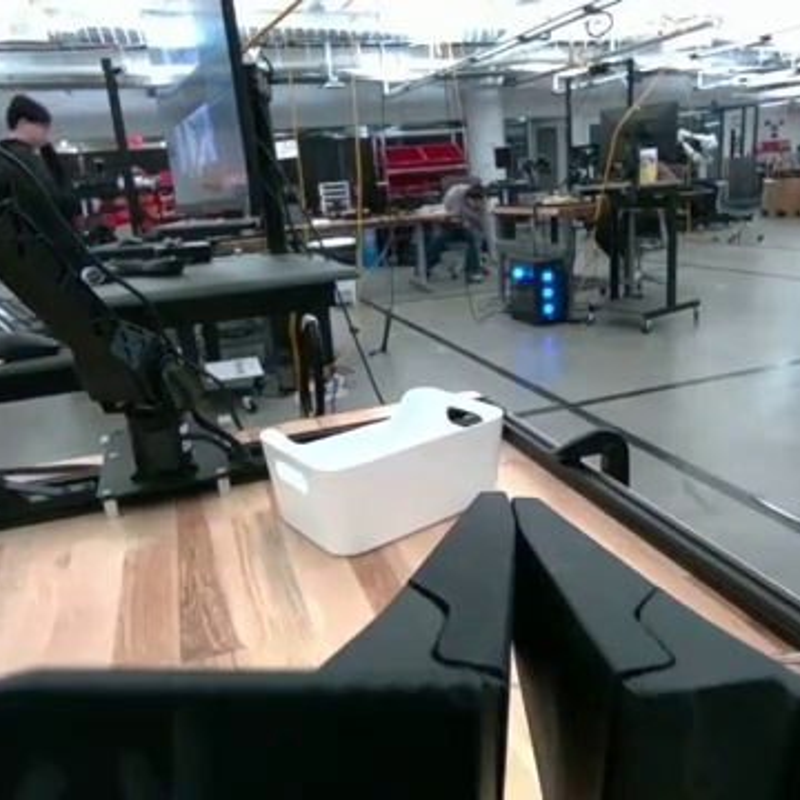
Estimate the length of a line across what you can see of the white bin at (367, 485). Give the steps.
Real size ≈ 20.5 cm
Edges: (279, 501), (502, 439)
Size in the image = √((502 − 279)² + (501 − 439)²) = 231 px
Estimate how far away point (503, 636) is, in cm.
6.4
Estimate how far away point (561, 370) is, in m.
4.151
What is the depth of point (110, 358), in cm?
63.9
